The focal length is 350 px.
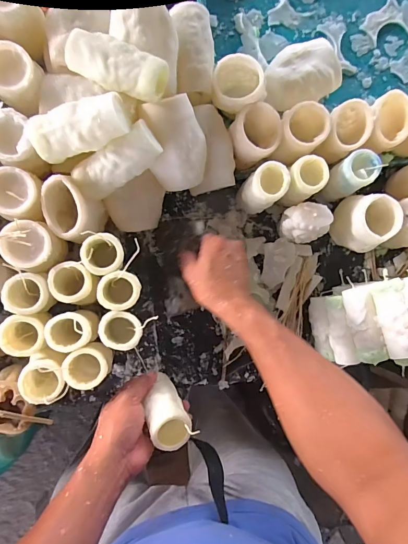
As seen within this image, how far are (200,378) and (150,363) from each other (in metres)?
0.080

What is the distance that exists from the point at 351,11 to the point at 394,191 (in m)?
0.305

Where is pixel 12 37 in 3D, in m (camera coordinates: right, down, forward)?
(-0.243, -0.297, 0.450)

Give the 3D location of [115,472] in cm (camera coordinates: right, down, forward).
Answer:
(-9.7, 22.1, 39.1)

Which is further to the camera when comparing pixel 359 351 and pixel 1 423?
pixel 359 351

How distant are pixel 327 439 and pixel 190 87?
0.462m

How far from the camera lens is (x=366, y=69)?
586 mm

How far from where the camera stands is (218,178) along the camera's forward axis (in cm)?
51.7

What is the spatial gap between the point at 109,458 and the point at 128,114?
40.3 centimetres

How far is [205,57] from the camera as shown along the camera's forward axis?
0.487 metres

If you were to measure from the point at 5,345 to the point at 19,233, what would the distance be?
0.133m

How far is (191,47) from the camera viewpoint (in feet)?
1.555

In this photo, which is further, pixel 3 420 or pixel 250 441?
pixel 250 441

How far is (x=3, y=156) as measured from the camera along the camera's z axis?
0.426 metres

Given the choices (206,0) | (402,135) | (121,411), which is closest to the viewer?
(121,411)

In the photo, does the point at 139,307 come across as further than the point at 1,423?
Yes

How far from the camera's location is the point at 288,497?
476 mm

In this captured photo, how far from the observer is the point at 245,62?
470 mm

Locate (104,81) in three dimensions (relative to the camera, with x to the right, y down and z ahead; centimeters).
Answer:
(-11.8, -22.6, 42.0)

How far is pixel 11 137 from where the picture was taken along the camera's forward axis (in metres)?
0.432

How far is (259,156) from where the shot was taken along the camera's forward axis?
0.502 metres

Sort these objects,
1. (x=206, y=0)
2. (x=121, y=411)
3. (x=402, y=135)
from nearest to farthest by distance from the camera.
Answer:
(x=121, y=411), (x=402, y=135), (x=206, y=0)

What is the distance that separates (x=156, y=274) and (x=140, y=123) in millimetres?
225
